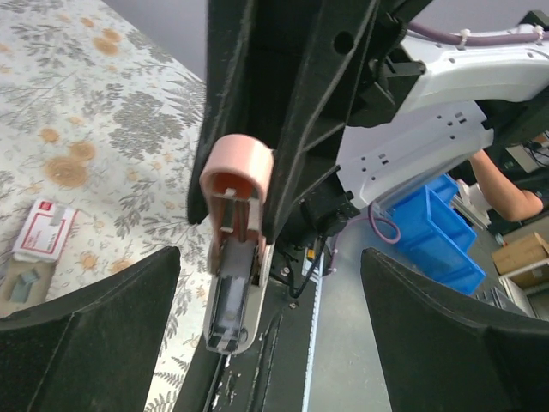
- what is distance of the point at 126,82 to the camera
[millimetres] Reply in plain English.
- Estimated at 542 mm.
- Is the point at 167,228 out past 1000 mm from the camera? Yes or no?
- no
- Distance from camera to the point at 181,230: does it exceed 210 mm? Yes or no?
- yes
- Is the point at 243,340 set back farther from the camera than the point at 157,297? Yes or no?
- yes
